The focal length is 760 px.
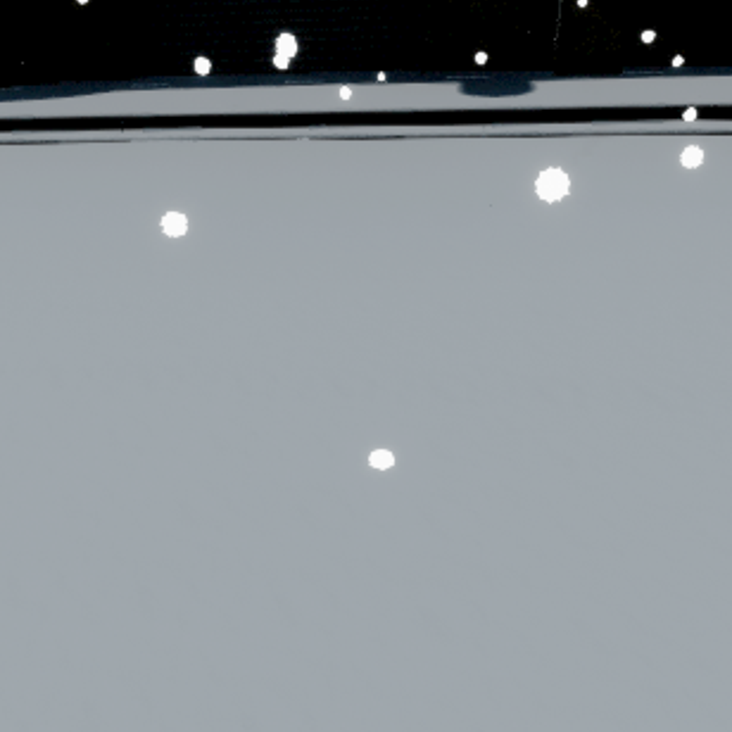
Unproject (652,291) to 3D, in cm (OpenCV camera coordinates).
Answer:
(218, -52, 612)

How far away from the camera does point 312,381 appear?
499 cm

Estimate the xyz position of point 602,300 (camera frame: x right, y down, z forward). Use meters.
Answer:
(1.78, -0.45, 6.00)

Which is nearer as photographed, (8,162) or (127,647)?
(127,647)

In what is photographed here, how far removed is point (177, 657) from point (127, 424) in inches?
75.9

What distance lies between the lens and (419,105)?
1085 cm

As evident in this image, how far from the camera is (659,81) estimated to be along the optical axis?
11812 millimetres

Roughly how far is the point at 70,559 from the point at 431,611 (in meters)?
1.75

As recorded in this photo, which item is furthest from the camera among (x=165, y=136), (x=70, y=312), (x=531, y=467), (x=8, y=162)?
(x=165, y=136)

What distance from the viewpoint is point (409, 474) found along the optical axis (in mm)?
4076

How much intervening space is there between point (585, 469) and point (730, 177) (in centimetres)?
584

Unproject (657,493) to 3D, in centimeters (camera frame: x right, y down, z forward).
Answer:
(148, 67, 392)

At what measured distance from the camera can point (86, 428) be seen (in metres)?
4.53

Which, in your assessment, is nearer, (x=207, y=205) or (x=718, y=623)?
(x=718, y=623)

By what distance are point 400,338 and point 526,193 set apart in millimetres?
3546

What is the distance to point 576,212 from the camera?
7806mm

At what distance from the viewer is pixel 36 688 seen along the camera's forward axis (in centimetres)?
283

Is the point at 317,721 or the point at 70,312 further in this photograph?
the point at 70,312

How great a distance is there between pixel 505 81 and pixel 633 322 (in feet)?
25.1

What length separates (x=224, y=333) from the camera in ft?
18.4

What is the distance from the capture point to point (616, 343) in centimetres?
536

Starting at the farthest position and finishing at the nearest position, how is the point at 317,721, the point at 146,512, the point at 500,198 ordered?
the point at 500,198 → the point at 146,512 → the point at 317,721

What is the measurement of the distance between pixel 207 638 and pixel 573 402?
106 inches
